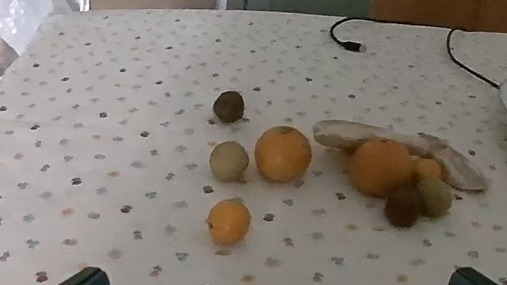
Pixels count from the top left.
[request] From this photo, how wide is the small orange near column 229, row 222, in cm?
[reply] 2.5 cm.
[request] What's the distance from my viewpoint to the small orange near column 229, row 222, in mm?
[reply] 283 mm.
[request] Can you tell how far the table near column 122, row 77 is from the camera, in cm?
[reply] 44.9 cm.
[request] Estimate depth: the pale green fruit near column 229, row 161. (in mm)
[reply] 333 mm.
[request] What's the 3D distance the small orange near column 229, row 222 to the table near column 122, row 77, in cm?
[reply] 22.9 cm.
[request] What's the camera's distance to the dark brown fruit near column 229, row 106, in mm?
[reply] 396 mm.
